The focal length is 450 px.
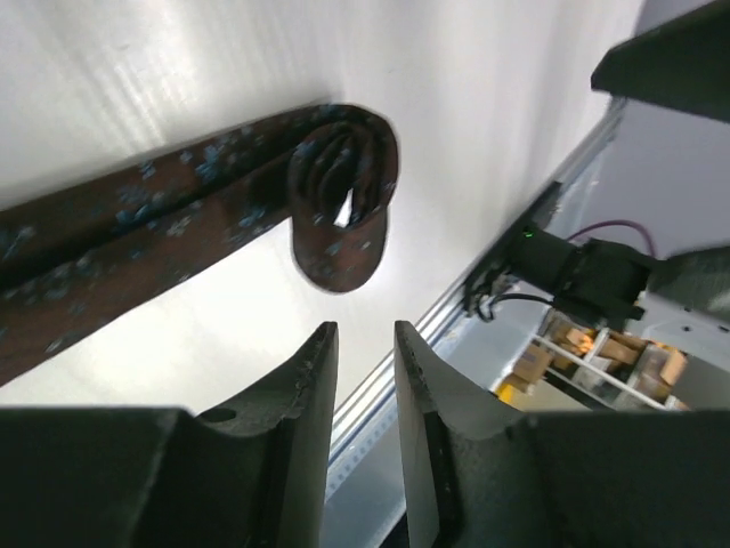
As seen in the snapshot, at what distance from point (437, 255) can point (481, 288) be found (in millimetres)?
124

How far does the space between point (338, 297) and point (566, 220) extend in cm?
51.8

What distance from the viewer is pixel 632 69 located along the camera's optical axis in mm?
142

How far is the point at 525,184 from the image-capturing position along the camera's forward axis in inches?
18.22

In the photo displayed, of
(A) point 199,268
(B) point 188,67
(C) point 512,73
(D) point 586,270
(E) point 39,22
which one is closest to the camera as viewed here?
(E) point 39,22

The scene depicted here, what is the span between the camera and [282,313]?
241 mm

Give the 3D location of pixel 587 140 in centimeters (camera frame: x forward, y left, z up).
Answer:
(57.6, -29.3, 18.0)

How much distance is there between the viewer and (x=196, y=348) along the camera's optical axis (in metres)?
0.204

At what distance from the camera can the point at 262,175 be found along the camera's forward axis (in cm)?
17.4

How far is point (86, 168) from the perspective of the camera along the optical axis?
13.2cm

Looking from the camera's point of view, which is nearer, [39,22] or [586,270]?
[39,22]

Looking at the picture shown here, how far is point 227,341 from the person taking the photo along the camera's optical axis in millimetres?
218

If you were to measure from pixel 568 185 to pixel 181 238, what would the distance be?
55.3cm

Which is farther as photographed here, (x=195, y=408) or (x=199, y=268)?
(x=195, y=408)

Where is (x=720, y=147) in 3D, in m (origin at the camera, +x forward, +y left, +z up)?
(0.581, -0.474, 0.173)

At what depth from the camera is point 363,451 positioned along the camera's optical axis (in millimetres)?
452
